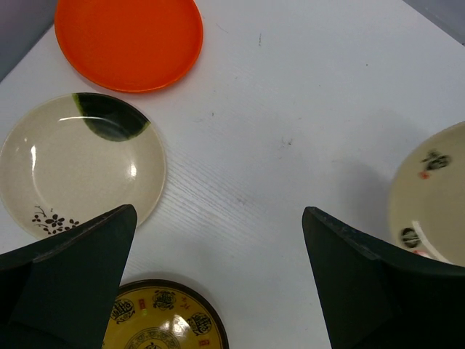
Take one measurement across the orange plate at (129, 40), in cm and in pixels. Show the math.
Real size ~ 14.5 cm
Edge pixels: (59, 46), (201, 46)
Apparent size = 201 - 59 = 142 px
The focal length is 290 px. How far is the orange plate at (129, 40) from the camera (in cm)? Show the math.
Distance from the camera = focal length * real size / apparent size = 290 * 14.5 / 142 = 29.6 cm
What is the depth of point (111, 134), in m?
0.290
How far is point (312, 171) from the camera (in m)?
0.332
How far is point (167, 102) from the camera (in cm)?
31.1
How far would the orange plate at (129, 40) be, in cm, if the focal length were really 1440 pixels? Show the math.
Distance from the camera = focal length * real size / apparent size = 1440 * 14.5 / 142 = 147.0 cm
